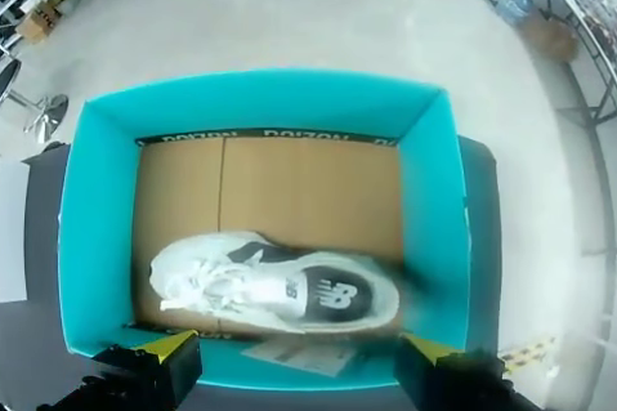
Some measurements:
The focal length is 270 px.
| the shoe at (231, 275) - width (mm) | 86 |
